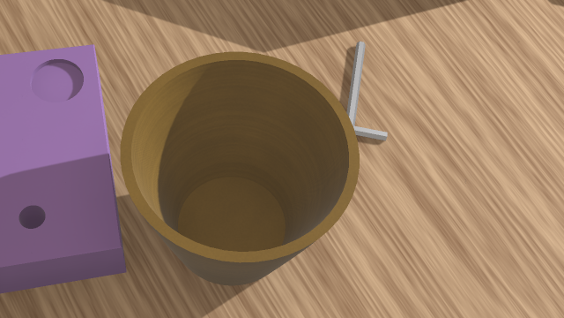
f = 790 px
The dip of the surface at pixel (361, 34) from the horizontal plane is 0 deg.
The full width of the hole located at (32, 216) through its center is 1.1 centimeters.
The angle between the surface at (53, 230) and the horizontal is 0 deg.
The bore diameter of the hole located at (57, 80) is 2.4 centimeters.
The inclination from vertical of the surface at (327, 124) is 12 deg.
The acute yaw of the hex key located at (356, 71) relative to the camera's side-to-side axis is 81 deg.
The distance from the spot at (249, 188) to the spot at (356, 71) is 9.1 centimeters.
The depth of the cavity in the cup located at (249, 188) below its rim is 7.3 centimeters.
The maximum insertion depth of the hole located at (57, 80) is 0.3 centimeters.
